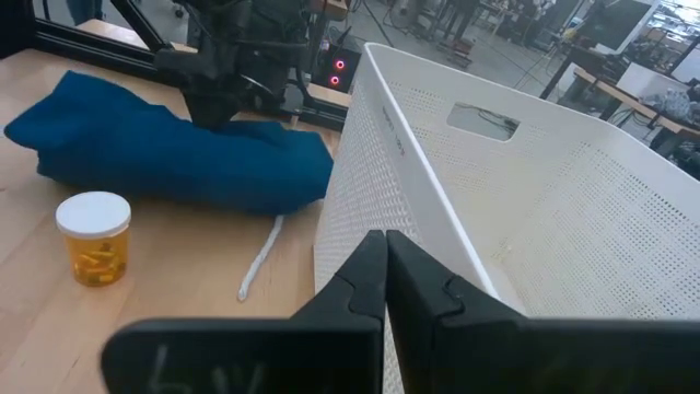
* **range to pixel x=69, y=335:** 25.3 cm.
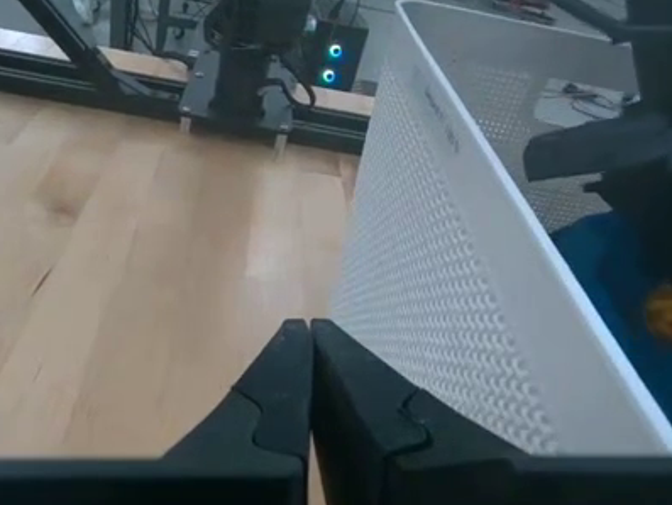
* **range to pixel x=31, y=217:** 41.8 cm.
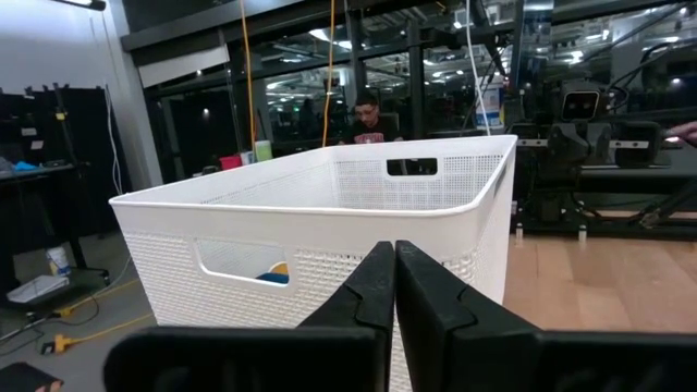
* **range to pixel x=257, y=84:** 373.2 cm.
